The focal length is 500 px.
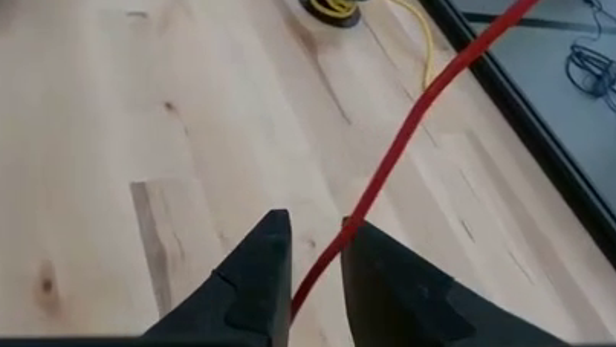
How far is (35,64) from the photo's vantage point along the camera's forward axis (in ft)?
1.009

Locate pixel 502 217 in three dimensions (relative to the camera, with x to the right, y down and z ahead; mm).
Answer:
(151, 34, 401)

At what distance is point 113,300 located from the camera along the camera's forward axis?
247mm

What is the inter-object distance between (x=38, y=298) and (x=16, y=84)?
141 mm

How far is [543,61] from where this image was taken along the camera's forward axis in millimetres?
2337

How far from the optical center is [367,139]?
39.2 centimetres

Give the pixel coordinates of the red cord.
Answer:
[474,49]

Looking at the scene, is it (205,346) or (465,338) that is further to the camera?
(465,338)

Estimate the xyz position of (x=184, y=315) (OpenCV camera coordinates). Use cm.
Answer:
(-1.6, 1.8, 6.3)

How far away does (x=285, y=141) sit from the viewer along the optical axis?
35.6cm

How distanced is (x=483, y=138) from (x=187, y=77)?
267 mm

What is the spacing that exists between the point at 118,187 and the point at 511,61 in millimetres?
2225

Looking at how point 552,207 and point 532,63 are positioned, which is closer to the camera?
point 552,207

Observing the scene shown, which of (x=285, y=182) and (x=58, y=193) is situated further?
(x=285, y=182)

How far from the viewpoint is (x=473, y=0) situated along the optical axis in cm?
242.8

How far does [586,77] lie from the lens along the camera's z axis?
2.400 metres

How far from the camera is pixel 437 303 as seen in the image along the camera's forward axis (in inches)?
2.76

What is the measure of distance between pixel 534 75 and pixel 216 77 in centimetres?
216.4
